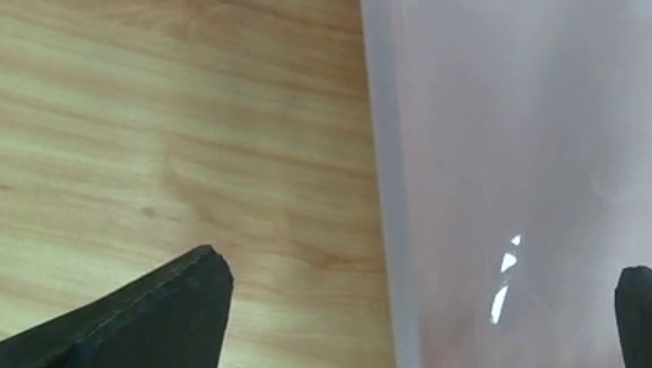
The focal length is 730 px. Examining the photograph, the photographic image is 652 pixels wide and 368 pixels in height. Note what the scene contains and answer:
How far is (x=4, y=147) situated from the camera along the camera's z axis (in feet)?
0.78

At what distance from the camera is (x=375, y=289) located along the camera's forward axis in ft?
0.81

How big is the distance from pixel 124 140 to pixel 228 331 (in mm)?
70

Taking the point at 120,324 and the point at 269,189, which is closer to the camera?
the point at 120,324

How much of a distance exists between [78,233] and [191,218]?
3.5 cm

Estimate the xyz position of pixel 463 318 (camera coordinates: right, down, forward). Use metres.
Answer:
(0.048, 0.047, 0.249)

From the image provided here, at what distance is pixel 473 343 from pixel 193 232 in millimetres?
102

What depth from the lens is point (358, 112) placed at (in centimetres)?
24.0

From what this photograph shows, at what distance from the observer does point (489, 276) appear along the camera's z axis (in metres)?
0.25

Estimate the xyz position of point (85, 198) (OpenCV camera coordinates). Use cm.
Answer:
(-7.4, 0.4, 24.0)

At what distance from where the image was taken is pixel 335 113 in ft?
0.79

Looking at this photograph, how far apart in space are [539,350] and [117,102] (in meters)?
0.16

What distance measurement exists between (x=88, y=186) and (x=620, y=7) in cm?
18.4

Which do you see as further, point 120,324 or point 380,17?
point 380,17

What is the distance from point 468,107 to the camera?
0.24m

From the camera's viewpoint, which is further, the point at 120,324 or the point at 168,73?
the point at 168,73

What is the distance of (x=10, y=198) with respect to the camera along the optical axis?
239mm

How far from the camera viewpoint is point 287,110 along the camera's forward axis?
0.783 feet

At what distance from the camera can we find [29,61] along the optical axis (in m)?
0.23

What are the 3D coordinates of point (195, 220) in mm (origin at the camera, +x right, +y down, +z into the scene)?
(-41, 12, 242)

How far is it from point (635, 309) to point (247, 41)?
0.497ft
